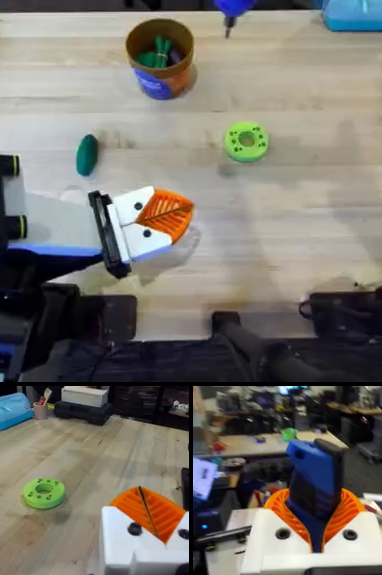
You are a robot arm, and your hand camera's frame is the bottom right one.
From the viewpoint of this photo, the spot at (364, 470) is 3.30 metres away.
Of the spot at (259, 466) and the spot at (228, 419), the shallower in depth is the spot at (259, 466).
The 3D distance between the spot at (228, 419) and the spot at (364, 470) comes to 3.27 metres.
